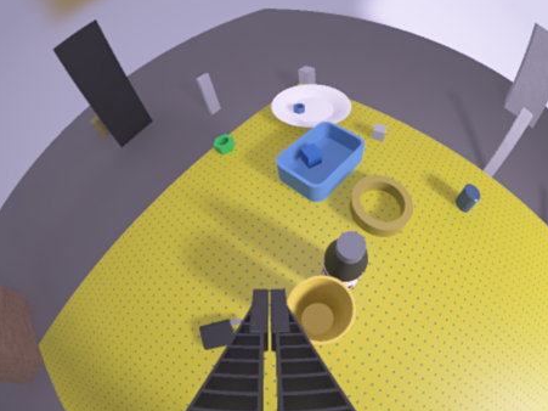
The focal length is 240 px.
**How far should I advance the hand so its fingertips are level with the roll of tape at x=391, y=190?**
Roughly 237mm ahead of the tips.

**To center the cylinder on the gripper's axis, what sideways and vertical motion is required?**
Go 338mm right and 44mm up.

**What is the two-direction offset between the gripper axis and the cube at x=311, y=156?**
74mm right and 89mm up, then it's aligned.

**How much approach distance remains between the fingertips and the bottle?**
Roughly 73mm.

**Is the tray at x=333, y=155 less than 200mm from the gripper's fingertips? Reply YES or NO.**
NO

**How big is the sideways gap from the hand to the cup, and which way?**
About 75mm right, I think.

